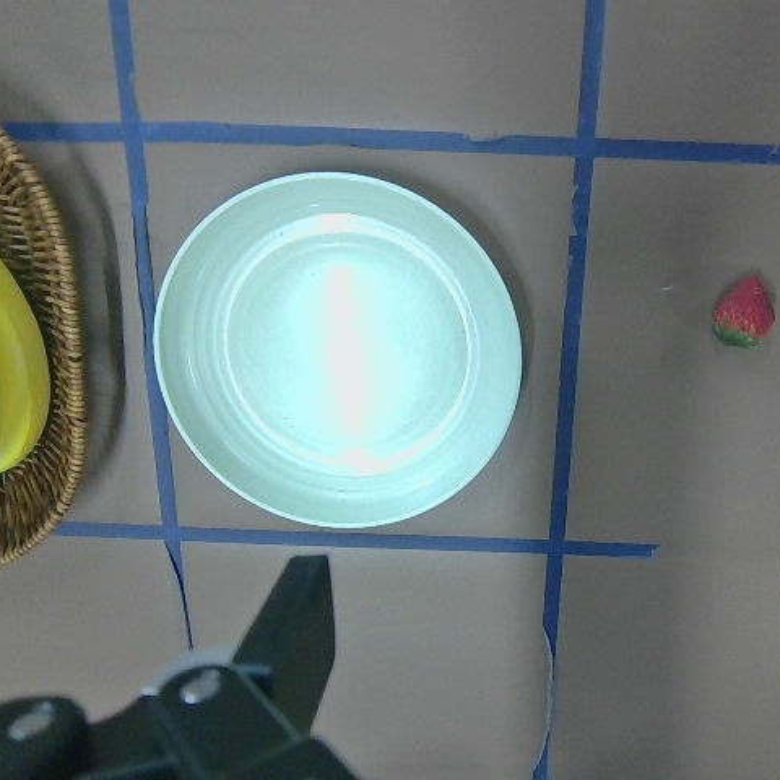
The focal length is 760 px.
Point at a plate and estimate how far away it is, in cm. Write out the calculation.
Position in the image: (337, 332)
Endpoints: (156, 350), (520, 350)
Apparent size = 520 - 156 = 364 px
Physical size ≈ 19.6 cm
Depth = focal length · physical size / apparent size = 760 · 19.6 / 364 = 40.9 cm
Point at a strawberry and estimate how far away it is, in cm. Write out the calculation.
Position in the image: (745, 316)
Endpoints: (721, 340), (767, 294)
Apparent size = √((767 - 721)² + (340 - 294)²) = 65 px
Physical size ≈ 3.4 cm
Depth = focal length · physical size / apparent size = 760 · 3.4 / 65 = 39.8 cm
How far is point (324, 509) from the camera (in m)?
0.440
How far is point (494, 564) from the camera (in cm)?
47.3
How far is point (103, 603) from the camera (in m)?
0.483
